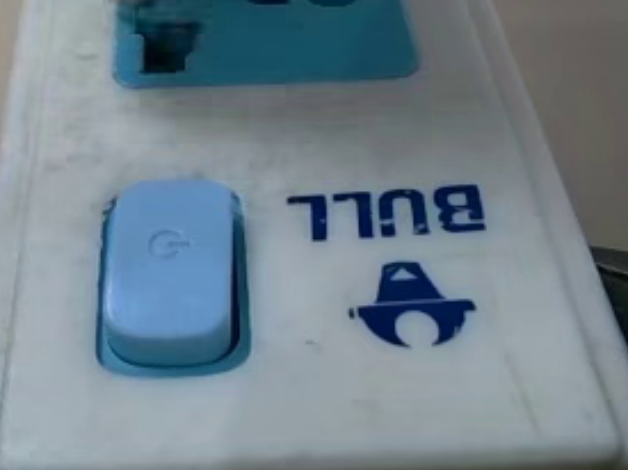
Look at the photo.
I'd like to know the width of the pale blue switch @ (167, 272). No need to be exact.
12 millimeters.
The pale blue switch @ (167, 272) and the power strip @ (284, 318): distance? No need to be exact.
10 millimeters.
